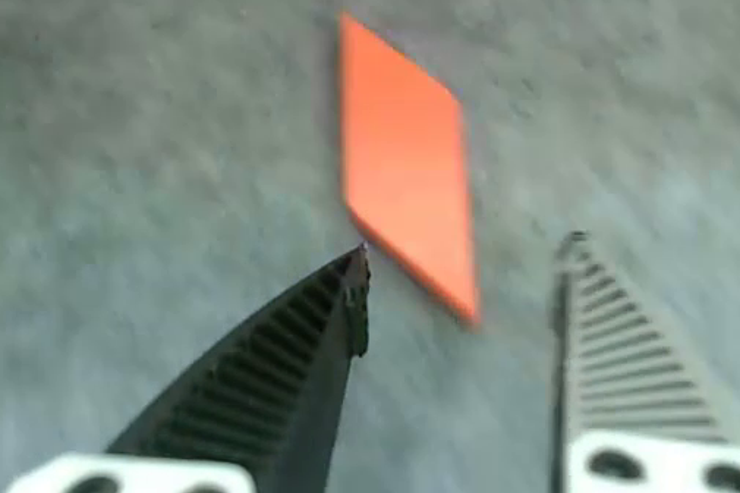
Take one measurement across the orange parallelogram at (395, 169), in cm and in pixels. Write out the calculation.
Real size ≈ 2.8 cm
Endpoints: (340, 174), (466, 163)
Apparent size = √((466 − 340)² + (174 − 163)²) = 126 px
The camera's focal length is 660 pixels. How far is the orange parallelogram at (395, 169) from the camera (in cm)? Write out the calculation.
Distance = focal length × real size / apparent size = 660 × 2.8 / 126 = 14.7 cm
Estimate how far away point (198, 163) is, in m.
0.16
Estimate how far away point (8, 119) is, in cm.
16.4
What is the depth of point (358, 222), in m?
0.15
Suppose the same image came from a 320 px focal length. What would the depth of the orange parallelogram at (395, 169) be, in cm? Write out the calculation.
Distance = focal length × real size / apparent size = 320 × 2.8 / 126 = 7.1 cm
